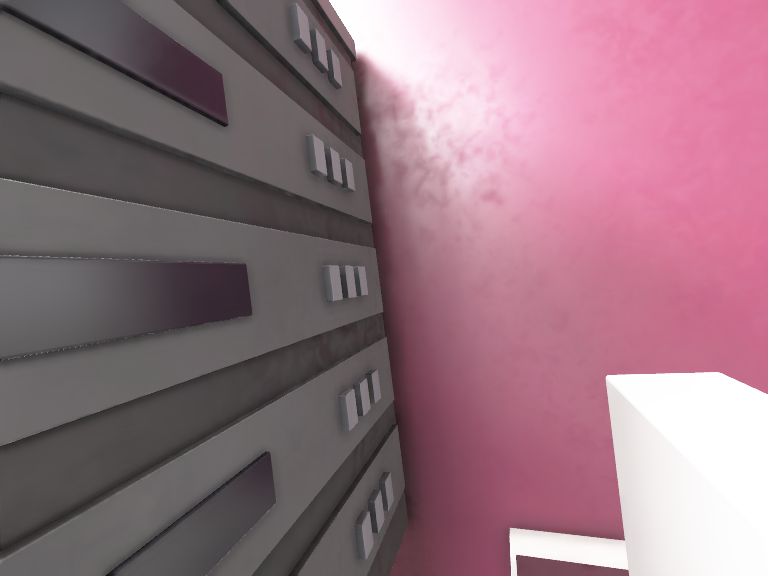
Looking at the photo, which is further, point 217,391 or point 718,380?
point 217,391

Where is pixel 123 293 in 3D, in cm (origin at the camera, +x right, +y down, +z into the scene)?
(-16.3, 0.3, 21.0)

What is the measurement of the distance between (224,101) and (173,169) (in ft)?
0.301

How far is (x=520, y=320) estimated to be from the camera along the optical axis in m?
0.633

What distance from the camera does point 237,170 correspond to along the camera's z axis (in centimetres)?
32.6

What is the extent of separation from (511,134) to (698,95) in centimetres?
27.9

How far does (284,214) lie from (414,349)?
41.1 cm

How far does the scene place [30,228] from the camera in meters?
0.175

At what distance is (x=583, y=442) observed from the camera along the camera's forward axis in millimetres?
608

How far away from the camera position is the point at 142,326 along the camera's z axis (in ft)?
0.717

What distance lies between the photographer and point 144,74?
24.0 centimetres

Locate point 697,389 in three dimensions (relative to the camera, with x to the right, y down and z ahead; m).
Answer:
(0.139, 0.045, 0.148)

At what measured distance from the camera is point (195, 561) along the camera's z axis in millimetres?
234

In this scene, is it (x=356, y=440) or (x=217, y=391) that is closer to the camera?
(x=217, y=391)

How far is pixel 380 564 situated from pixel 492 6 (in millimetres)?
1005

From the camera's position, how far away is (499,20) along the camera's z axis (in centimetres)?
62.0

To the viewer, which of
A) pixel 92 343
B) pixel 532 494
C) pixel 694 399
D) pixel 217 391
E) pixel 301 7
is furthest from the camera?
pixel 532 494

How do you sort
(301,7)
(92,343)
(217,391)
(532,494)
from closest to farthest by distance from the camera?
1. (92,343)
2. (217,391)
3. (301,7)
4. (532,494)

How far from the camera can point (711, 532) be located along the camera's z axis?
0.094 meters

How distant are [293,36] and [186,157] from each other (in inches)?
11.68

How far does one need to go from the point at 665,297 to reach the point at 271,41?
0.701m

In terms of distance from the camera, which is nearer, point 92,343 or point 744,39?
point 92,343

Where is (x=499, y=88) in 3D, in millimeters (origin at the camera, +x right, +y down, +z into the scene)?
(216, -373, 626)
